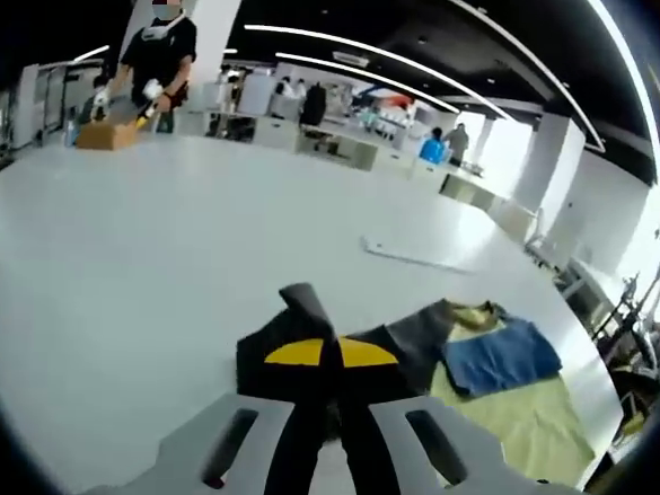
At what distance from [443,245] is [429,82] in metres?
6.364

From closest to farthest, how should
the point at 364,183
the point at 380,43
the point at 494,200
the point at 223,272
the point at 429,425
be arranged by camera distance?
the point at 429,425, the point at 223,272, the point at 364,183, the point at 494,200, the point at 380,43

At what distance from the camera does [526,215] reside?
2460 millimetres

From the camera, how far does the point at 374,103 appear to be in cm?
541.7

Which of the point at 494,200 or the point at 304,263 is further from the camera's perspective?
the point at 494,200

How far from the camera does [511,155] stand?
3.751 m

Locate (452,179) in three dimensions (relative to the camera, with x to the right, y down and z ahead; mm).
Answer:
(1562, -846, 2669)

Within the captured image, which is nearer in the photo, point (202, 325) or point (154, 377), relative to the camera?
point (154, 377)

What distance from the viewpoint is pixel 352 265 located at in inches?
15.11

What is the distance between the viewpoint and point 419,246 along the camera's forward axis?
50.2cm

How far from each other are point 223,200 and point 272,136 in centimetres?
190.9

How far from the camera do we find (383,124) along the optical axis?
5.564 metres

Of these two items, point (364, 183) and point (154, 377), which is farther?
point (364, 183)

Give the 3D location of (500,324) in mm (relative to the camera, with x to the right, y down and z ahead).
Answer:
(299, 138, 328)

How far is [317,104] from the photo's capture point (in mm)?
1906

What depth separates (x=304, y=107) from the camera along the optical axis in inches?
75.95

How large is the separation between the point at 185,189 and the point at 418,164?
2237 mm

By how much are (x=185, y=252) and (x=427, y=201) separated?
798mm

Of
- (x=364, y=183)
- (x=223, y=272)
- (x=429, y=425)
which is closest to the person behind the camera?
(x=429, y=425)

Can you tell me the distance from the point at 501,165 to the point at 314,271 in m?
5.619

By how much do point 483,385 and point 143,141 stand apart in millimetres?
1216

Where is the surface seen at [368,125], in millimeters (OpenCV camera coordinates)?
(1005, -3160, 5616)

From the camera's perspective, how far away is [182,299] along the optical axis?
0.787 feet
